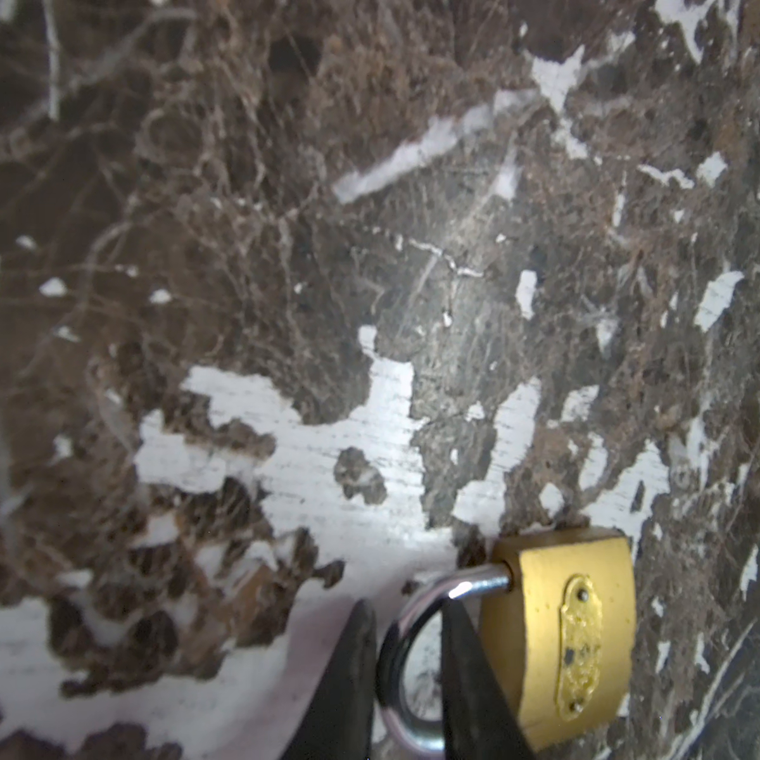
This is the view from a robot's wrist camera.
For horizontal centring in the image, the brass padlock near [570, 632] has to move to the left.
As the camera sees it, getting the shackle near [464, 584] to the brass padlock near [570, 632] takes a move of 1.0 inches to the right, 0.5 inches down and 0.1 inches forward.
